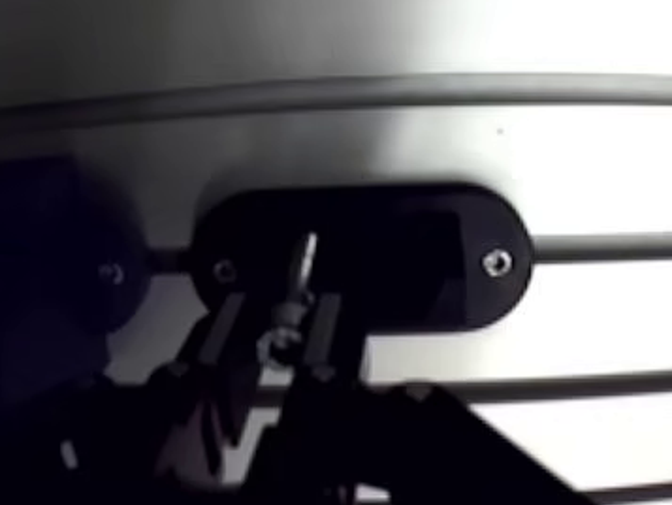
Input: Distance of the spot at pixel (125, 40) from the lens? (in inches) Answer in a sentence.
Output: The distance between the lens and the spot at pixel (125, 40) is 8.2 inches.
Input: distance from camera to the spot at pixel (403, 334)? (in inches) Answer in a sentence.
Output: Relative to the camera, the spot at pixel (403, 334) sits at a depth of 9.1 inches.
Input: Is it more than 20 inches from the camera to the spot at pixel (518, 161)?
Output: no
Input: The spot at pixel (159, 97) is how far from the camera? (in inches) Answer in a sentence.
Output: The estimated depth of the spot at pixel (159, 97) from the camera is 8.7 inches.
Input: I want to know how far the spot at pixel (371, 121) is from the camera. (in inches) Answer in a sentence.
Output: As far as I can tell, the spot at pixel (371, 121) is 8.3 inches from the camera.
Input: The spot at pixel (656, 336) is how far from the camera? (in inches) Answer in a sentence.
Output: In camera coordinates, the spot at pixel (656, 336) has a depth of 8.8 inches.
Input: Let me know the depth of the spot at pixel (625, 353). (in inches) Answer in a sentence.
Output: The distance from the camera to the spot at pixel (625, 353) is 8.9 inches.
